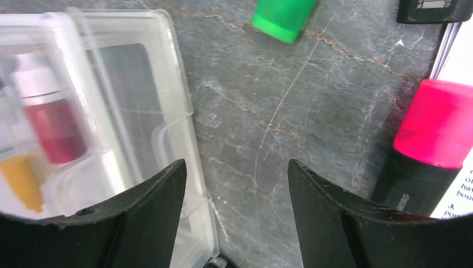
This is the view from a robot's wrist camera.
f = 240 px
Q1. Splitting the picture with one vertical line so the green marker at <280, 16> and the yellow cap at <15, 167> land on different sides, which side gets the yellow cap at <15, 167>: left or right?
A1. left

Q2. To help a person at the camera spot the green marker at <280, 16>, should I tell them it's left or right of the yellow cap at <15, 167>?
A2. right

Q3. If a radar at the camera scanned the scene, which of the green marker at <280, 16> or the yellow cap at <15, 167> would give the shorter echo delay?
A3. the green marker

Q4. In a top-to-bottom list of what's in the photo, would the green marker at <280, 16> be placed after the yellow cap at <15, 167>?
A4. no

